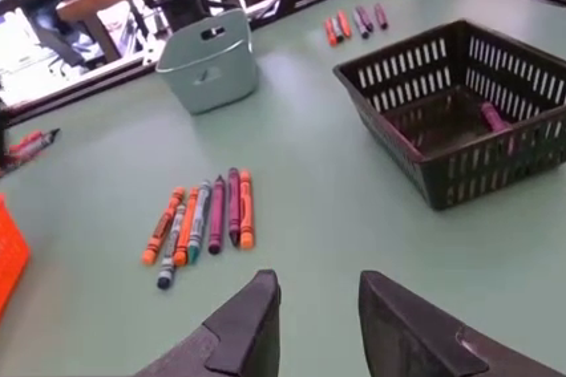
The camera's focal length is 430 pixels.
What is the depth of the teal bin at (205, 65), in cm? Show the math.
Real span ≈ 9.8 cm
Edges: (165, 80), (252, 48)
Span in the image = sqrt((252 - 165)^2 + (80 - 48)^2) = 93 px
Depth = focal length * real span / span in the image = 430 * 9.8 / 93 = 45.3 cm
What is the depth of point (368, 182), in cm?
30.6
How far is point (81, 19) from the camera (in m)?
1.527
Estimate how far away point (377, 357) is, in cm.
9.0
